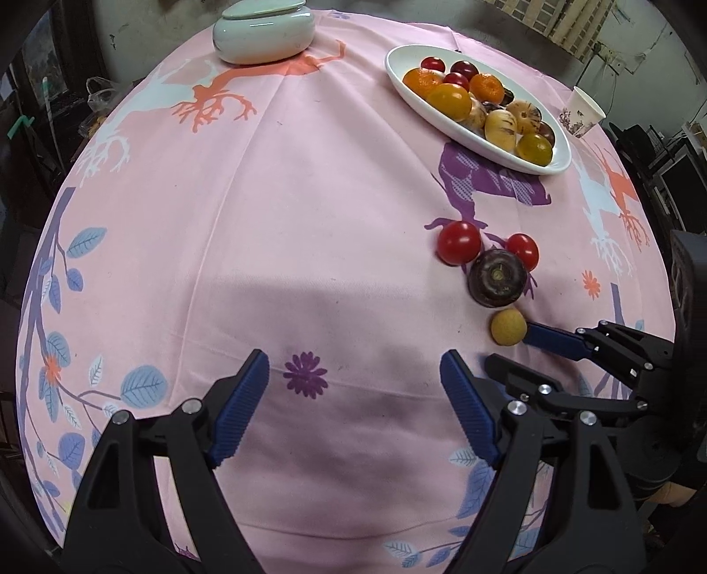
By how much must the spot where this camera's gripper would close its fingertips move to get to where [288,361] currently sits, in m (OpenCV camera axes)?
(-0.037, 0.012, 0.019)

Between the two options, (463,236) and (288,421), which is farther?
(463,236)

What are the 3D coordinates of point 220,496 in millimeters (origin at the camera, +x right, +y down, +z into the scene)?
(-31, 50, 42)

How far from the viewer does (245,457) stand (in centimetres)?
12.4

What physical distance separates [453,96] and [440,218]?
11.5 centimetres

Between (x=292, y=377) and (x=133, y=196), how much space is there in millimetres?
192

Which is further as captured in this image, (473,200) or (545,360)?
(473,200)

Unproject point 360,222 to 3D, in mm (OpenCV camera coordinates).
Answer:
(5, -41, 186)

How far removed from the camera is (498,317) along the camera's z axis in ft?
0.538

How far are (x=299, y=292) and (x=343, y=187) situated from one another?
0.085 metres

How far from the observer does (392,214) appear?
0.192 metres

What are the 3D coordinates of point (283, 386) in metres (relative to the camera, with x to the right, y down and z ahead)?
(-0.040, 0.060, 0.144)

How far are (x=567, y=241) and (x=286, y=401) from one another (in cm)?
29.4

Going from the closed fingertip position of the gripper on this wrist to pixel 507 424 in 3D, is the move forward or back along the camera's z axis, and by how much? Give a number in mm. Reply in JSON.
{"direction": "back", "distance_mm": 64}

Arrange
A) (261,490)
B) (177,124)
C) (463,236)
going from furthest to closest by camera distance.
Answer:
1. (177,124)
2. (463,236)
3. (261,490)

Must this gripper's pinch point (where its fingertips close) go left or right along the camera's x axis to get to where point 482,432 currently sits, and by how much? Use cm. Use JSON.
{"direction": "right", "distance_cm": 4.1}

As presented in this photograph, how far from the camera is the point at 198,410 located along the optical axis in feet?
0.226

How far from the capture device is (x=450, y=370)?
105 mm

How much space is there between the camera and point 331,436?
137mm

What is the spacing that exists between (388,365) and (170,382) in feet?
0.447

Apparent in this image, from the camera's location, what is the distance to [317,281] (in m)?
0.168

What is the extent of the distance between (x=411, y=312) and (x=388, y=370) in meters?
0.040

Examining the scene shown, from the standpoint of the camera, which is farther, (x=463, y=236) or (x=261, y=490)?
(x=463, y=236)

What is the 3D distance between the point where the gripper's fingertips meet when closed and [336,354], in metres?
0.027

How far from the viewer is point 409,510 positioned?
4.81 inches

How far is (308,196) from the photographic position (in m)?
0.186

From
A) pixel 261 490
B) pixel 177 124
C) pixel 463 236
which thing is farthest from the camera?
pixel 177 124
